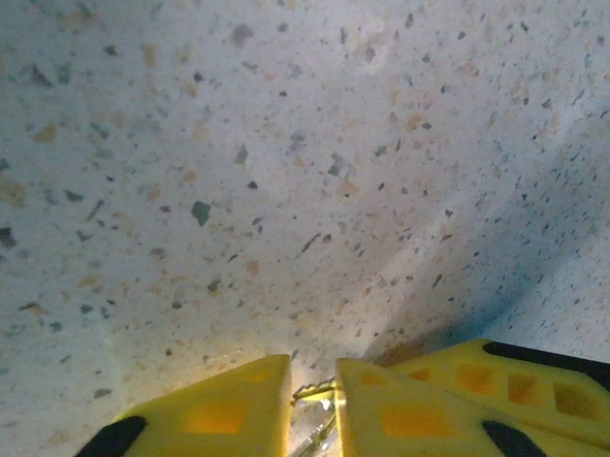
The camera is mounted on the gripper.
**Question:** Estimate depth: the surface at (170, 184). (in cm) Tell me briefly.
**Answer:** Roughly 6.4 centimeters from the viewpoint.

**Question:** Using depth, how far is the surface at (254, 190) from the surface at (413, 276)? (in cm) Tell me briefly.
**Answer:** I'd say 5.5 centimeters.

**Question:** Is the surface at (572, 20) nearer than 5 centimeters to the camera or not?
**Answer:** No.

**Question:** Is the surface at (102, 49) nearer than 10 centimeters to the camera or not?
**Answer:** Yes.

